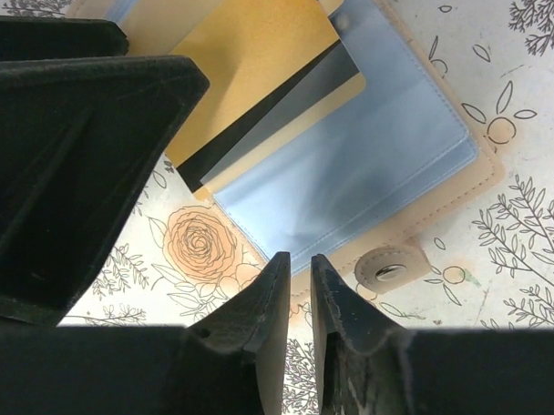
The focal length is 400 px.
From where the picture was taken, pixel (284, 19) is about 13.5 cm away.
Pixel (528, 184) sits 13.7 cm from the camera.
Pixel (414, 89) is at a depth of 13.0 cm.
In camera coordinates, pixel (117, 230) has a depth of 11.4 cm.
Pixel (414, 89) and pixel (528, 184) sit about 5.5 cm from each other.
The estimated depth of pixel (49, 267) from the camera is 10.9 cm.
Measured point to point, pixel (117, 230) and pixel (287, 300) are 5.8 cm apart.
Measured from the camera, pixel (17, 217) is 9.6 cm away.
